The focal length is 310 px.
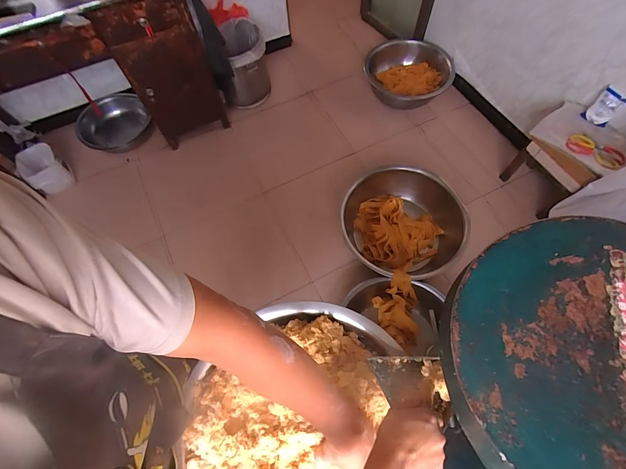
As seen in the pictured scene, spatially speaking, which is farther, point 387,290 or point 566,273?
point 387,290

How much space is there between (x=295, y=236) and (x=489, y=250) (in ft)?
5.206

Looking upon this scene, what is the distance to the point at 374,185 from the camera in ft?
5.236

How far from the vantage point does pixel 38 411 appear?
0.220 m

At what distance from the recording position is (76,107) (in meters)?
1.999

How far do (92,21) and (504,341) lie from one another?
182.5cm

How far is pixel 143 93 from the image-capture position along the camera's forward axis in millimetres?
1580

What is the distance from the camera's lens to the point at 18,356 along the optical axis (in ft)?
0.668

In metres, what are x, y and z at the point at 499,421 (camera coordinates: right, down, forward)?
(0.170, 0.171, 0.281)

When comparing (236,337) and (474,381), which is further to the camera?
(236,337)

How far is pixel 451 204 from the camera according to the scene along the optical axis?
159.0 cm

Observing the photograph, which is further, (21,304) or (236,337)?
(236,337)

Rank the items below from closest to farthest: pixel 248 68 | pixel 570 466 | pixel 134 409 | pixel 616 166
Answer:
pixel 570 466 → pixel 134 409 → pixel 616 166 → pixel 248 68

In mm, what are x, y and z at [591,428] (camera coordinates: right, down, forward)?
(246, 172, 271)

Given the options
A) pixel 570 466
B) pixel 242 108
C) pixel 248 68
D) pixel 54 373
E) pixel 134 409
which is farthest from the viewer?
pixel 242 108

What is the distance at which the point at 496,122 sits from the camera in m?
1.900

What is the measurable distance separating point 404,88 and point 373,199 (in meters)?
0.927

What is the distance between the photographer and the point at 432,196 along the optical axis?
5.285 ft

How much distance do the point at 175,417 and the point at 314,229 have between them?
1432mm

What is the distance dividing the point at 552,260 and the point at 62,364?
46.5 cm

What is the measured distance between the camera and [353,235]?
5.294ft

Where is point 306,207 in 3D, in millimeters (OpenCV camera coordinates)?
(-36, -162, 1838)

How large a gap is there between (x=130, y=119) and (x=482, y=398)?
236.5 centimetres
